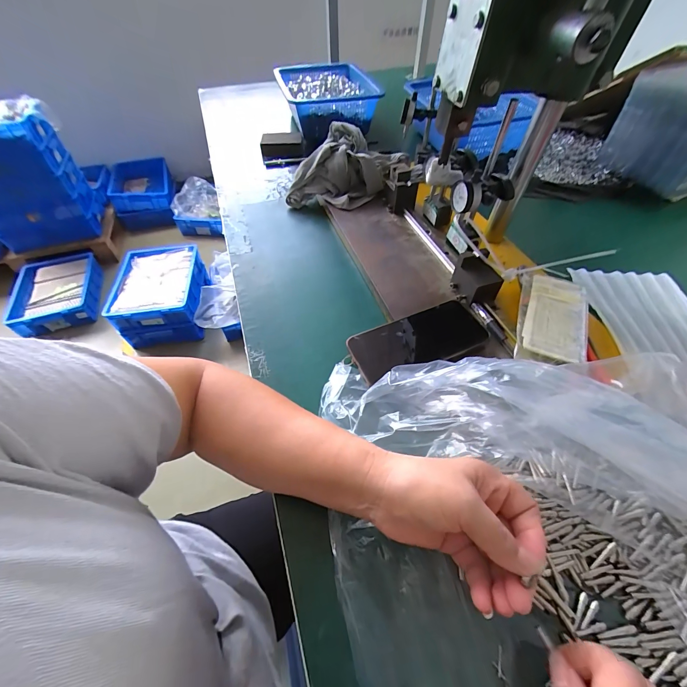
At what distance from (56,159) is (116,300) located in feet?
3.167

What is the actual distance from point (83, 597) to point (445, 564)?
247mm

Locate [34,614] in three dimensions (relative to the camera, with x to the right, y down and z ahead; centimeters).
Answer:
(-13.5, 11.8, 14.2)

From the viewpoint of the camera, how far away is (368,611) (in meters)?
0.243

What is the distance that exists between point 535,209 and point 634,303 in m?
0.297

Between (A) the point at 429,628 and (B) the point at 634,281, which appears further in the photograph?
(B) the point at 634,281

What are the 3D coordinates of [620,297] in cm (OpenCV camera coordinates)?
(39.1, -6.5, 45.7)

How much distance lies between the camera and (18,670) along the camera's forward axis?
12.9 centimetres

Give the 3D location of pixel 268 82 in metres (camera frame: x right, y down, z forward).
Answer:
(-0.243, -0.847, 1.052)

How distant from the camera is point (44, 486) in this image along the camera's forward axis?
179mm

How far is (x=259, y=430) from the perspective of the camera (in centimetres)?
27.9

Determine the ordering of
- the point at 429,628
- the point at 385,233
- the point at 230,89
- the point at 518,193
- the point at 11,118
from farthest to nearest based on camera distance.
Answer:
1. the point at 11,118
2. the point at 230,89
3. the point at 385,233
4. the point at 518,193
5. the point at 429,628

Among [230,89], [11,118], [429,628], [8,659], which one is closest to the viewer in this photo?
[8,659]

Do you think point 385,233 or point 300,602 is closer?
point 300,602

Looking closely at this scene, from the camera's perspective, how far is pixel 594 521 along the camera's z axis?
10.96 inches

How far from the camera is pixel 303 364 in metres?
0.407

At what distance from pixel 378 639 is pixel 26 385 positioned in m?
0.285

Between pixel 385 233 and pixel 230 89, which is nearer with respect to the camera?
pixel 385 233

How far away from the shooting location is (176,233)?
6.396ft

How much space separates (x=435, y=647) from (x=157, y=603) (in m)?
0.195

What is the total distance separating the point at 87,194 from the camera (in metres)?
1.780

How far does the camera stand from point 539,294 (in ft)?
1.324

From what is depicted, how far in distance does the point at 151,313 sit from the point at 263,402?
118.4cm
